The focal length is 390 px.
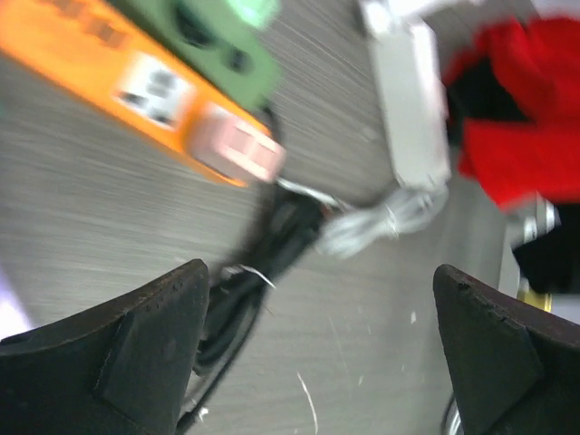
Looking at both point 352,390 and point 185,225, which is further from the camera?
point 352,390

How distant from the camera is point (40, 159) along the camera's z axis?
23.9 centimetres

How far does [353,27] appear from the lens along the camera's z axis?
0.37 meters

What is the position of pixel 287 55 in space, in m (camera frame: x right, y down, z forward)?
(-0.001, -0.137, 0.332)

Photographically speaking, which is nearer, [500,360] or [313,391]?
[500,360]

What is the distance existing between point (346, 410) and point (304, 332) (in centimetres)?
12.5

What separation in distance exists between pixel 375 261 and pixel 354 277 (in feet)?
0.11

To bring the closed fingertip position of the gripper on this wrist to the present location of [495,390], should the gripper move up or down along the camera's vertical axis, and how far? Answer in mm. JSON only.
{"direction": "down", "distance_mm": 22}

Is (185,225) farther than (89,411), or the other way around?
(185,225)

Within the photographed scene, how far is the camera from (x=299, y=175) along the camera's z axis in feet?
1.15

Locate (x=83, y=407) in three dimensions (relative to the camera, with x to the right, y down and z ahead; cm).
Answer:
(-3.7, 3.5, 7.4)

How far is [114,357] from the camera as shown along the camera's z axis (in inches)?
3.32

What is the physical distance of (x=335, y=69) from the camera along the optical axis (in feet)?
1.20

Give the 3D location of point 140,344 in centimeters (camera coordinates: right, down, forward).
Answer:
(-3.5, 3.0, 9.5)

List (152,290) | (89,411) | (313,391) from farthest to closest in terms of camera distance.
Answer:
(313,391) > (152,290) > (89,411)

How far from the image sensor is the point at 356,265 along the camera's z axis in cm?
41.1

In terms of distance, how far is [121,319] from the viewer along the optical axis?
88 millimetres

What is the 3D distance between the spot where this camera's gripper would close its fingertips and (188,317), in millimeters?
50

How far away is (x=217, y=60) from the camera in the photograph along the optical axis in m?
0.27

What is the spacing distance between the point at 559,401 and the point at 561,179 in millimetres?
271

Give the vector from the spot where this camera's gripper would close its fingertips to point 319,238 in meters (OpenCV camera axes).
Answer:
(0.015, 0.000, 0.191)

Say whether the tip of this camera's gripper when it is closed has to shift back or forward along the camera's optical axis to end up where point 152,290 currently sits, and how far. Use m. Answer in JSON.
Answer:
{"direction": "back", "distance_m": 0.040}

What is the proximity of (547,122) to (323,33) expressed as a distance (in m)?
0.20

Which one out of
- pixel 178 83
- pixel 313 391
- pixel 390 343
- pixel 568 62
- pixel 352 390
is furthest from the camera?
pixel 390 343

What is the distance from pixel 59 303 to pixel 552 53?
1.479ft

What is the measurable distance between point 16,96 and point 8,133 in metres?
0.02

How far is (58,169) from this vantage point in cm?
24.5
